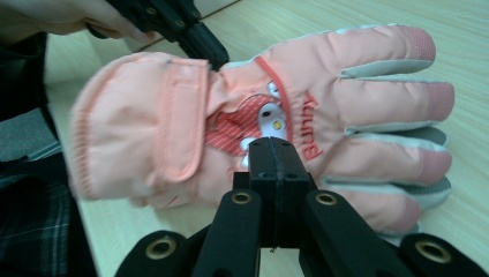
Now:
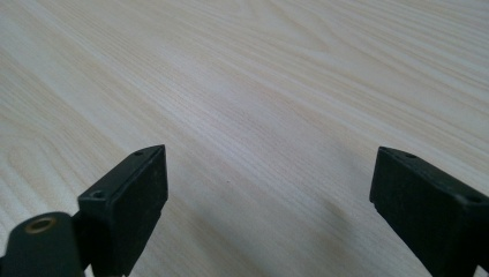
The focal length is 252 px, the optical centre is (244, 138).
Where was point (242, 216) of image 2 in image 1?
out of view
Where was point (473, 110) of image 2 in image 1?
out of view
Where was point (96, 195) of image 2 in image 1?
on the gripper
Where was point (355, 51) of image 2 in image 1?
[479, 174]
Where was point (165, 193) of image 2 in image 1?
on the gripper
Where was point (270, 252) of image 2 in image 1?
out of view
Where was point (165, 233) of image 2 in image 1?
out of view
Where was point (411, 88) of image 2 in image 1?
out of view
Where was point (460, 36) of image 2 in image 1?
out of view
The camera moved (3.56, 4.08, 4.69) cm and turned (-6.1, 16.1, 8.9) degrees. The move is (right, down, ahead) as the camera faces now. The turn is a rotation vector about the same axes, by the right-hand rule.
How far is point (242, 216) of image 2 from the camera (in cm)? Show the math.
In image 1: out of view, so can't triangulate
Estimated depth ~ 11.4 cm
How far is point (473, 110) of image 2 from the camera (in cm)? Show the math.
In image 1: out of view, so can't triangulate
Estimated depth ~ 14.3 cm
